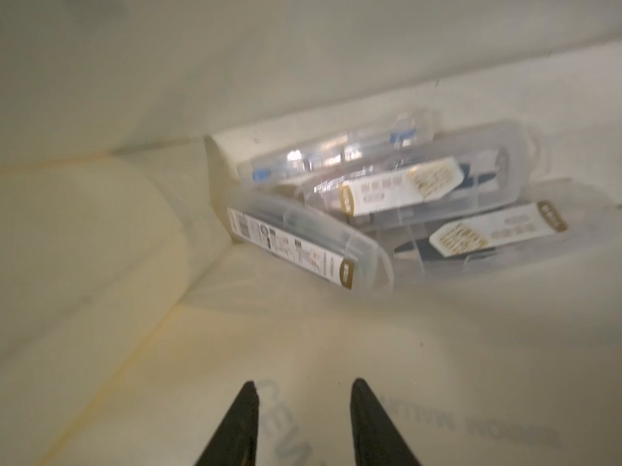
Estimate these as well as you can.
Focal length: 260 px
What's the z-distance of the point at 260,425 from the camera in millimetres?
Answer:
About 149 mm
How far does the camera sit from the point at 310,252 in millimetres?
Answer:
About 179 mm
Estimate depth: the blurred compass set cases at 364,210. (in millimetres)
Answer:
About 178 mm
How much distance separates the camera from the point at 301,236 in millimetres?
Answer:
About 175 mm
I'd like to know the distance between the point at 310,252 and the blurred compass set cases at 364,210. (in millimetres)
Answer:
About 45 mm
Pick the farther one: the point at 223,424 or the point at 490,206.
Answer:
The point at 490,206
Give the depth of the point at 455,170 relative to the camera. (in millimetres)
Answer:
About 164 mm
